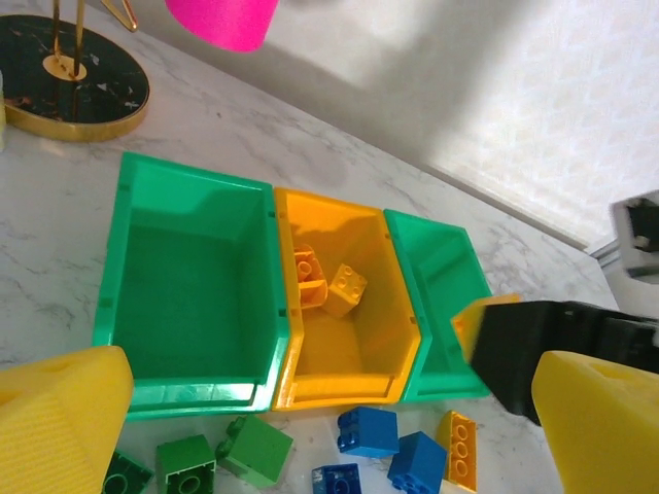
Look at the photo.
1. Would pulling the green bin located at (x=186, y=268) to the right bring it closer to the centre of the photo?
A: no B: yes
B
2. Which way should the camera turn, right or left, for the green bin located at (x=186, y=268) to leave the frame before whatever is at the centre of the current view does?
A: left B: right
B
